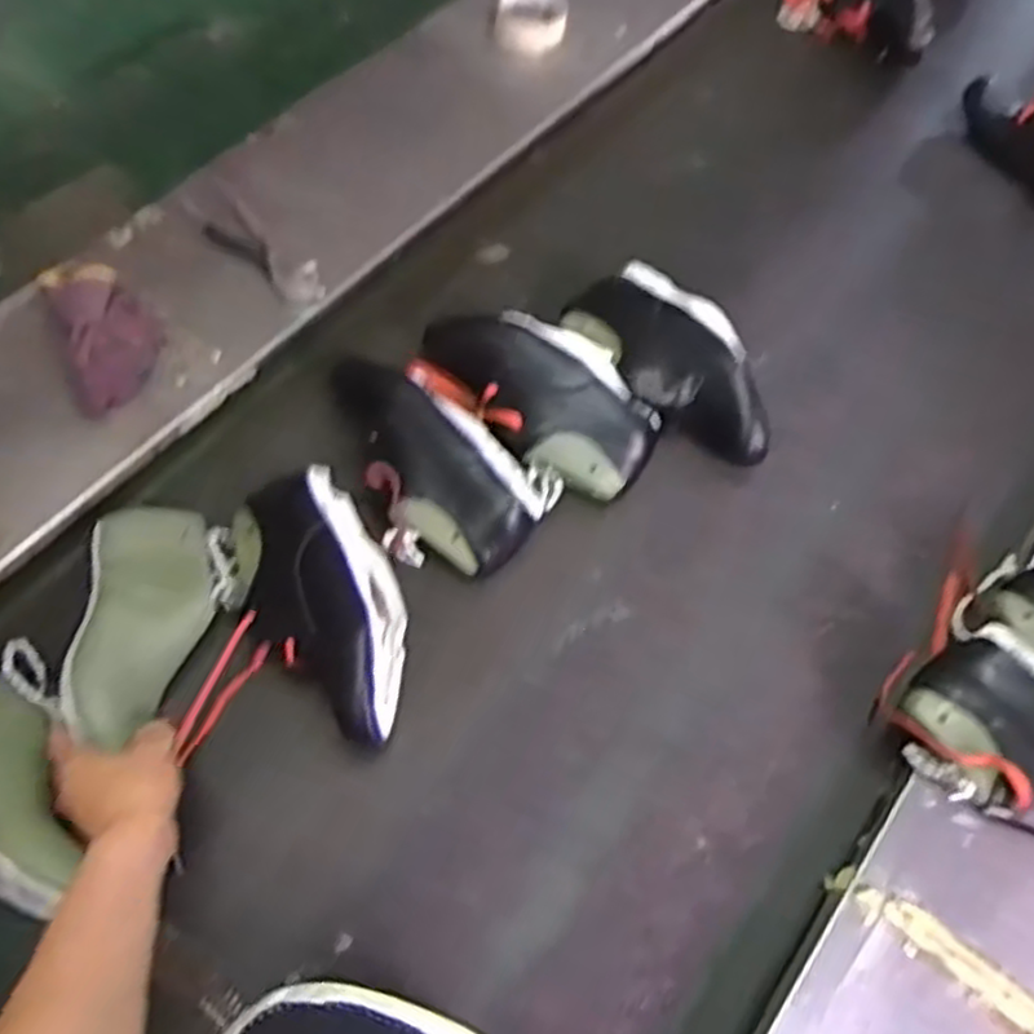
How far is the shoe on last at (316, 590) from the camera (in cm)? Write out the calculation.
Endpoints: (248, 495), (391, 735)
True size ≈ 23.6 cm
Size in pixels = √((391 − 248)² + (735 − 495)²) = 279 px
Focal length ≈ 890 px
Depth = focal length × true size / size in pixels = 890 × 23.6 / 279 = 75.3 cm
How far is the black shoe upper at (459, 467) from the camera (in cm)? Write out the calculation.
Endpoints: (331, 372), (529, 535)
True size ≈ 23.2 cm
Size in pixels = √((529 − 331)² + (535 − 372)²) = 256 px
Depth = focal length × true size / size in pixels = 890 × 23.2 / 256 = 80.7 cm
